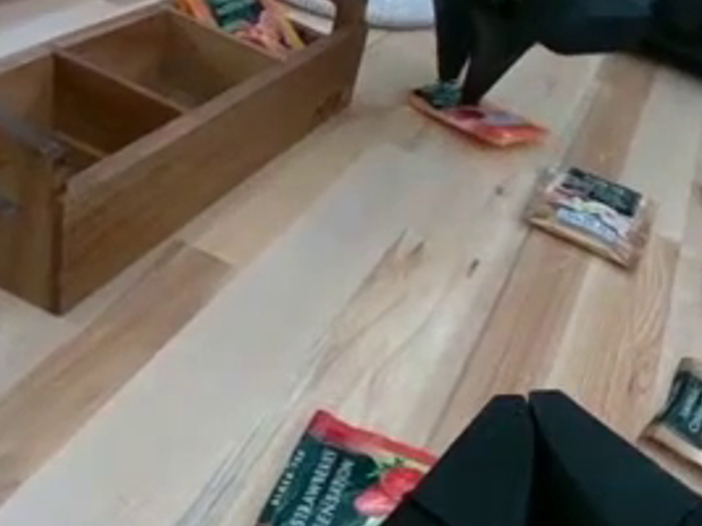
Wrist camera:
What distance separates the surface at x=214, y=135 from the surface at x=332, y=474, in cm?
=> ~15.5 cm
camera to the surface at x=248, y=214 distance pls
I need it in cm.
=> ~38.7 cm
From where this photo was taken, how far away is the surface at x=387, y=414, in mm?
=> ~308 mm
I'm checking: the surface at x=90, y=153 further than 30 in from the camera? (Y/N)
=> N
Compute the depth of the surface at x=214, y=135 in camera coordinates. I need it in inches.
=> ~14.2 in
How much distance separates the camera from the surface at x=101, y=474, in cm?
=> ~26.4 cm
